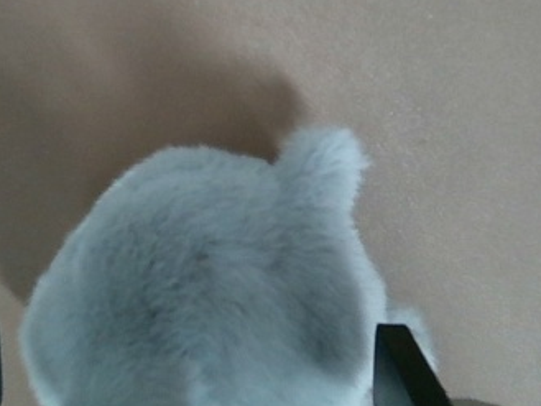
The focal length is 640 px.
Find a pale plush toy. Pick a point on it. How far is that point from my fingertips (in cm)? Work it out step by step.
Where the fingertips would meet: at (187, 359), depth ≈ 16.4 cm
Pale plush toy: at (198, 329), depth ≈ 14.1 cm
Forward = object depth − fingertip depth = 14.1 − 16.4 = -2.3 cm
Right of the fingertips ≈ 0.4 cm
Down from the fingertips ≈ -1.6 cm
Straight-line distance = √(forward² + right² + down²) = √((-2.3)² + 0.4² + (-1.6)²) = 2.8 cm
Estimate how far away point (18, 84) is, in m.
0.170
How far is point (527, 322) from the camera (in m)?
0.225
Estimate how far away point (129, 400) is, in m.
0.130
